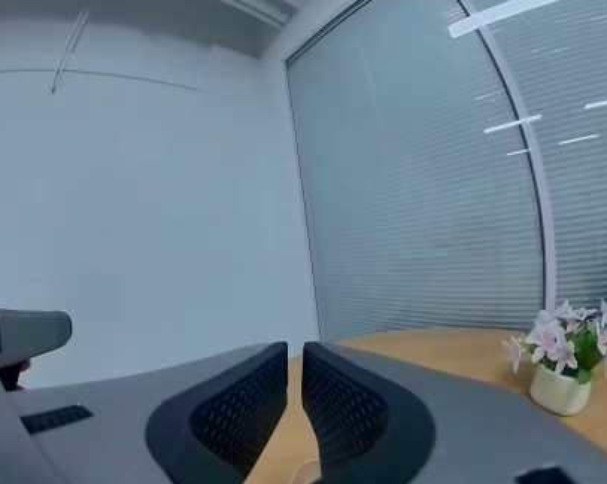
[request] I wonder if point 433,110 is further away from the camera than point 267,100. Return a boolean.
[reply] false
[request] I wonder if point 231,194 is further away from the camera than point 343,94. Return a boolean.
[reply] true
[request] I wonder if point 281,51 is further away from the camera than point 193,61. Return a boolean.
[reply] true
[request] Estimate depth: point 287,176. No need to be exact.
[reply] It's roughly 125 cm from the lens.
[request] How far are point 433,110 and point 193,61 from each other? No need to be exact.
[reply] Straight line: 136 cm.
